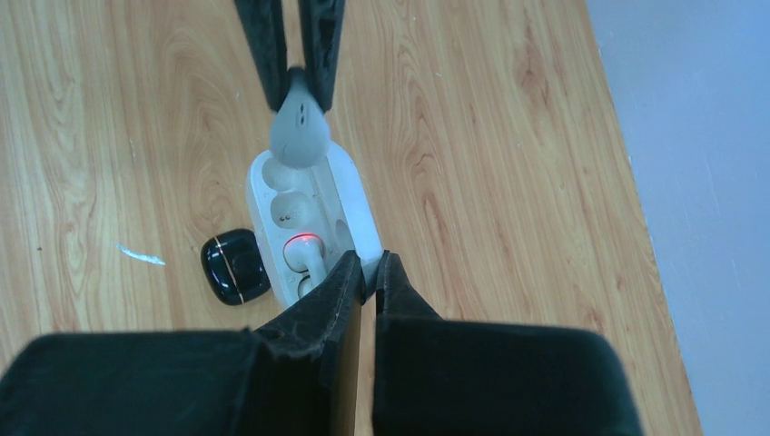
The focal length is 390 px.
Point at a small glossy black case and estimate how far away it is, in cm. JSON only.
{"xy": [234, 265], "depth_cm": 27.7}
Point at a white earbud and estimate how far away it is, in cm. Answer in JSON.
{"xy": [295, 133], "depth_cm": 10.3}
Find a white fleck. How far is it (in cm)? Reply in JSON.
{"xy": [141, 256], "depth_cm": 27.2}
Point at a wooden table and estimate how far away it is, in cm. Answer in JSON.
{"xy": [508, 182], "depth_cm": 43.6}
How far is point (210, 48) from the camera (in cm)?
31.6
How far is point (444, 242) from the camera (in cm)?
38.6
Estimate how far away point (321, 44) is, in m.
0.081
